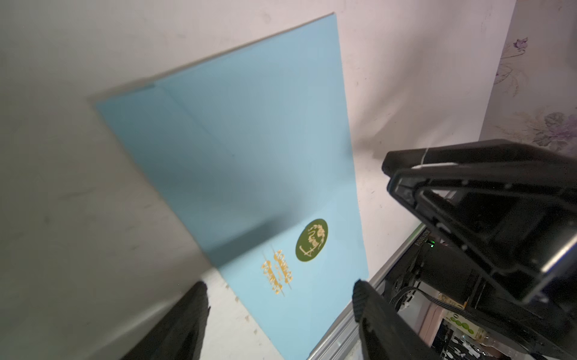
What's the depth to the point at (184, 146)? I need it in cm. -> ~7.3 cm.
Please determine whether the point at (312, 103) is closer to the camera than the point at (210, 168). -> No.
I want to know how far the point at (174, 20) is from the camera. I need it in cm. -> ~6.1 cm.
